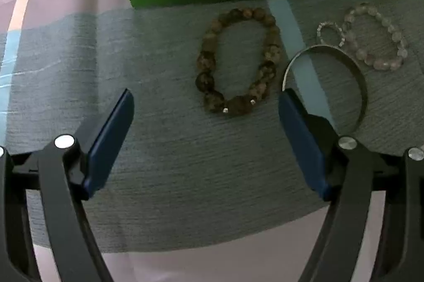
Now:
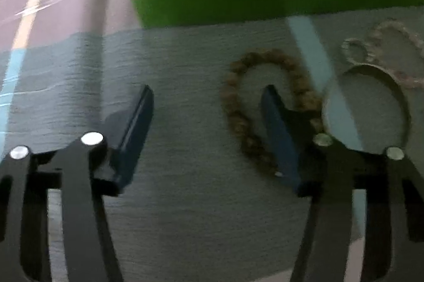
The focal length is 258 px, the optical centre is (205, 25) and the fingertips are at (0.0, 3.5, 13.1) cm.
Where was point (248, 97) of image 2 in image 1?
[230, 72]
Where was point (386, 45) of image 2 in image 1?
[358, 29]
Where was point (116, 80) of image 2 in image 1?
[109, 57]
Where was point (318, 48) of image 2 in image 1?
[294, 29]
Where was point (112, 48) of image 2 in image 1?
[105, 26]
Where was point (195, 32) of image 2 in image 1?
[183, 11]
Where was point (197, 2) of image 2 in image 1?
out of view
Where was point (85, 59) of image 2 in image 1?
[79, 38]
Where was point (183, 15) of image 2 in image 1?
out of view
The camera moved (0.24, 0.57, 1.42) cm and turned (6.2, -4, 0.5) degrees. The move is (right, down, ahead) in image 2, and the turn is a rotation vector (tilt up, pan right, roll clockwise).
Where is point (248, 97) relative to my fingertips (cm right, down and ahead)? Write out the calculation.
In image 1: (230, 72)
Lens distortion: small
With the camera's turn undone = (230, 72) rotated by (-6.2, 4, -0.5) degrees = (250, 102)
Shift in y = 102 − 97 = 5 px, too small to triangulate
Depth by eye ≈ 13.1 cm
Right of the camera ≈ 2.3 cm
Down from the camera ≈ 3.8 cm
Offset = (right, down, depth) − fingertips = (2.3, 3.8, 13.1) − (0.0, 3.5, 13.1) = (2.3, 0.3, 0.0) cm
Between the fingers? maybe
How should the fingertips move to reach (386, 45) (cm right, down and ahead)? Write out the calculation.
In image 1: (358, 29)
Lens distortion: too large to triangulate
Depth by eye ≈ 14.2 cm
Right of the camera ≈ 12.2 cm
Down from the camera ≈ 1.3 cm
Offset = (right, down, depth) − fingertips = (12.2, 1.3, 14.2) − (0.0, 3.5, 13.1) = (12.2, -2.2, 1.1) cm
Between the fingers? no
